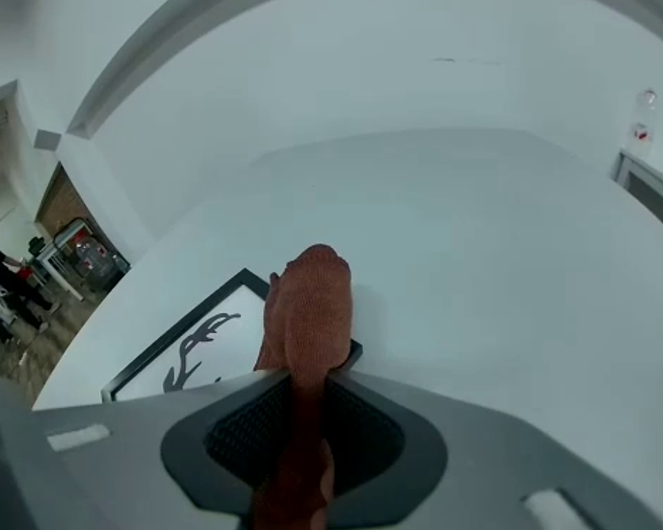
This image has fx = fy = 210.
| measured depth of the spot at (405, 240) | 236 millimeters. |
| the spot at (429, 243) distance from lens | 226 millimeters. |
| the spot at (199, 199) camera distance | 1075 millimeters. |
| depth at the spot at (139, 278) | 284 millimeters. |
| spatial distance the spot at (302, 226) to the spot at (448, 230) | 189 millimeters. |
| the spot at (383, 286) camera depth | 195 millimeters. |
